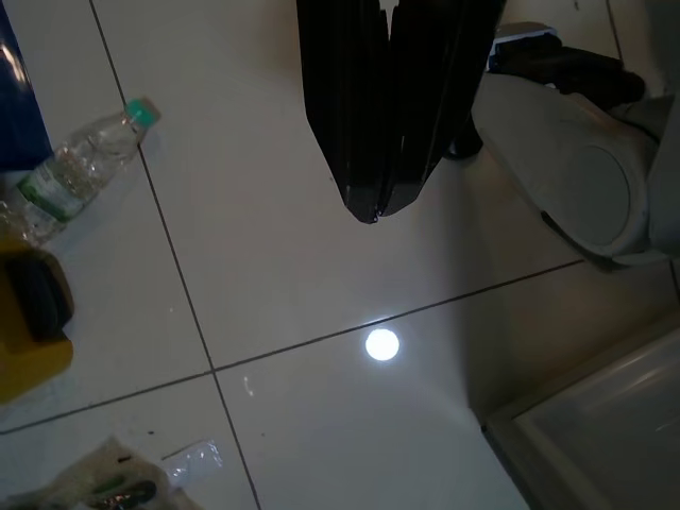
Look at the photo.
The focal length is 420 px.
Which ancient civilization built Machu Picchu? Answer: The Inca
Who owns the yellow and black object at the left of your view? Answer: I can't tell from a photo.
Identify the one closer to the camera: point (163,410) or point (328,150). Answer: point (328,150)
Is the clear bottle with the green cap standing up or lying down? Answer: It is lying down on the floor.
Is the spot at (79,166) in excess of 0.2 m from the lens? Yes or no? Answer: yes
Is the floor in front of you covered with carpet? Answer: No, it is covered with shiny, pale tiles.
